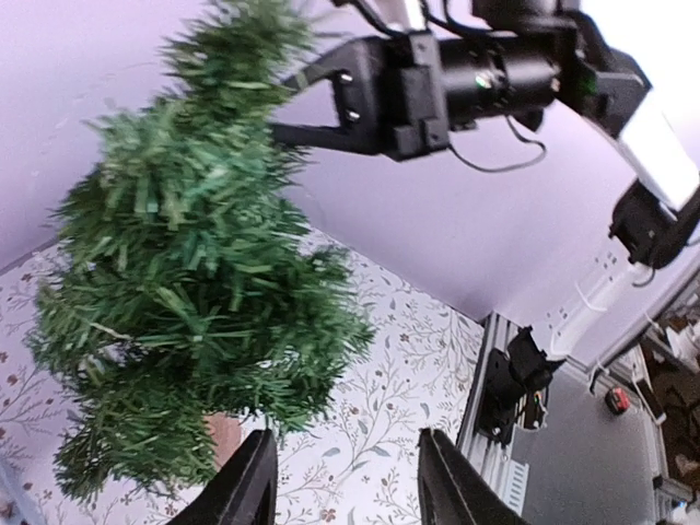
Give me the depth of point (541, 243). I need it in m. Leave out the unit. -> 0.653
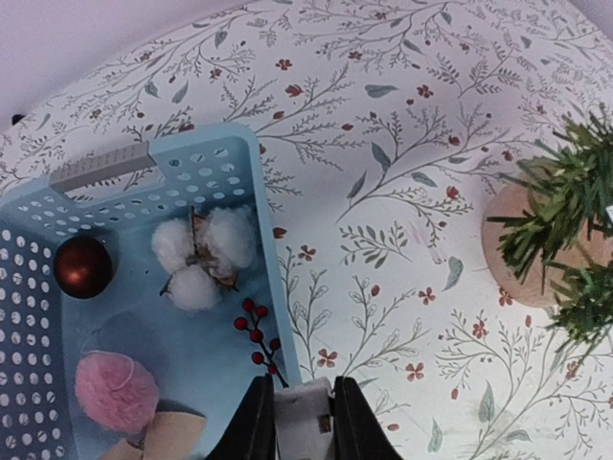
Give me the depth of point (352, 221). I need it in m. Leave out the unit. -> 0.241
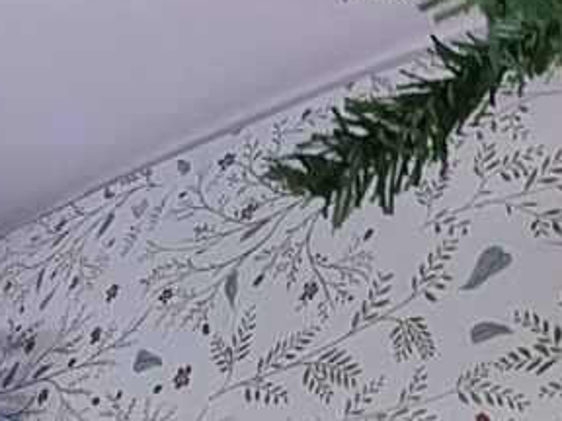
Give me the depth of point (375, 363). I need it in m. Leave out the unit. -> 0.350
